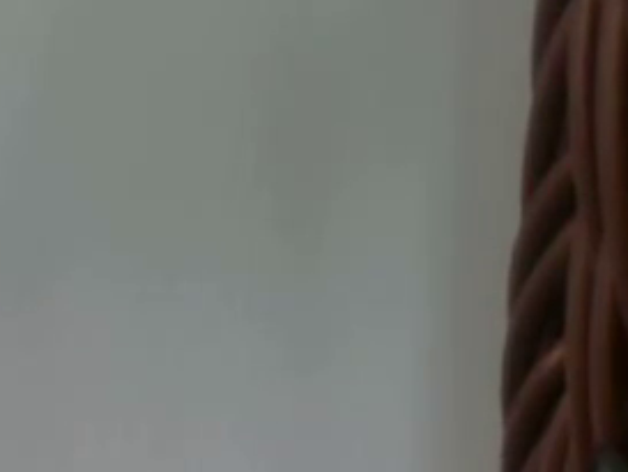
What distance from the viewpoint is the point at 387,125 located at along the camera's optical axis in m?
0.259

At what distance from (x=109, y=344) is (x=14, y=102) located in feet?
0.150

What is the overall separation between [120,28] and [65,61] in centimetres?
1.1

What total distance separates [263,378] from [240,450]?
1.4 centimetres

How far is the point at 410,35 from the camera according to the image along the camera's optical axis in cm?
25.7

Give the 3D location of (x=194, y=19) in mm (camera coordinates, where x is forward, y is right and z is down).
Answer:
(236, -20, -36)

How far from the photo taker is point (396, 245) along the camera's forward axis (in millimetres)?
265

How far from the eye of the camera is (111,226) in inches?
9.31

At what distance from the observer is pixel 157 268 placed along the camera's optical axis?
0.242 meters

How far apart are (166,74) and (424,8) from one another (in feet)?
0.170

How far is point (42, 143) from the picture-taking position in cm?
22.7

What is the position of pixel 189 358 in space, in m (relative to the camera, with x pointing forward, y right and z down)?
(0.249, -0.022, 0.022)

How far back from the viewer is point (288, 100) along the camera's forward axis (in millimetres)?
248

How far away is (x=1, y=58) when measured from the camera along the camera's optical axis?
221 millimetres

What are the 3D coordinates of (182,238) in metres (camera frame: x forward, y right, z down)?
(0.243, -0.023, 0.000)

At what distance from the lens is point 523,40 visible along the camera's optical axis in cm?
26.9
